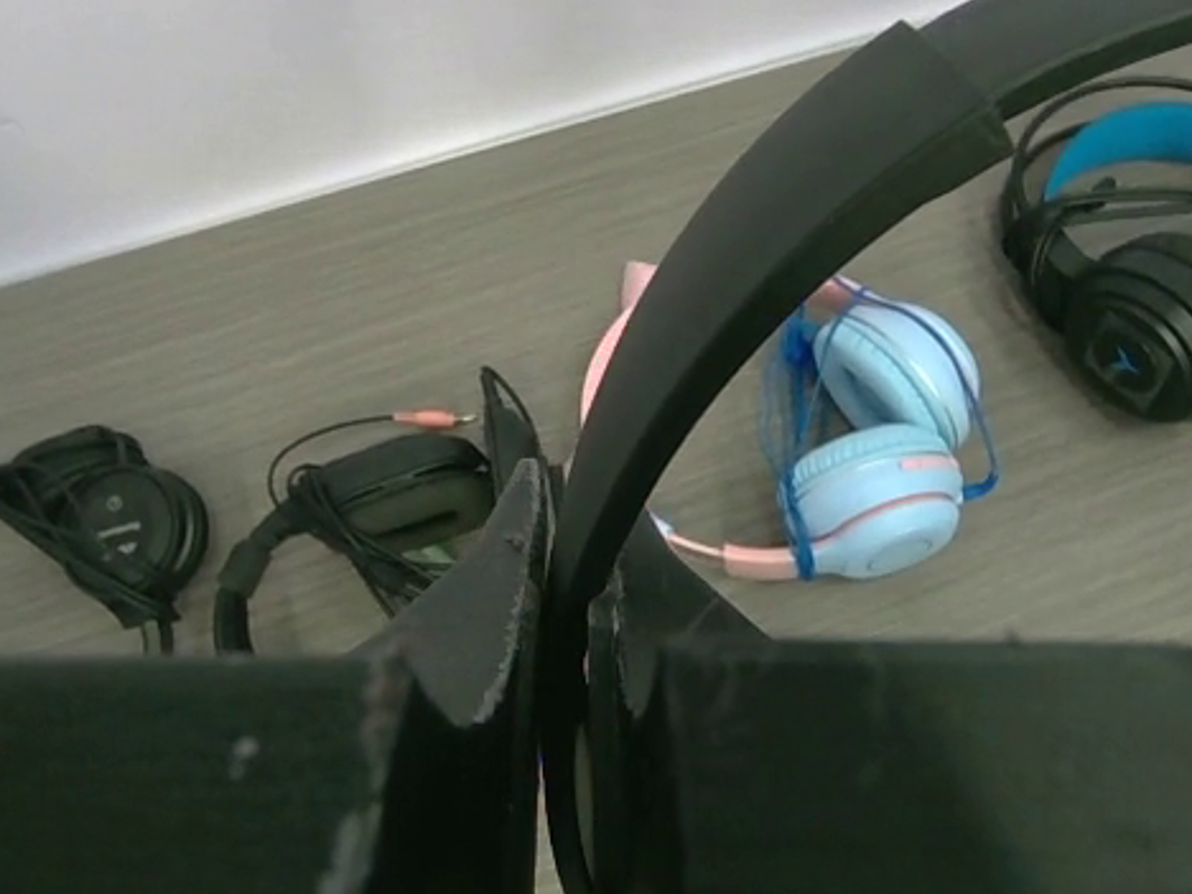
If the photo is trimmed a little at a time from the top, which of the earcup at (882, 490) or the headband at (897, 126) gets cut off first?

the headband

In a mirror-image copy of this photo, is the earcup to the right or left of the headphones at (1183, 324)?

right

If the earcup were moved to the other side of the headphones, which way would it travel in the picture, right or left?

right

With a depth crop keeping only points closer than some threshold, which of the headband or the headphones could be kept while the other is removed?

the headband

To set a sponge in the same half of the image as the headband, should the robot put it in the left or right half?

right

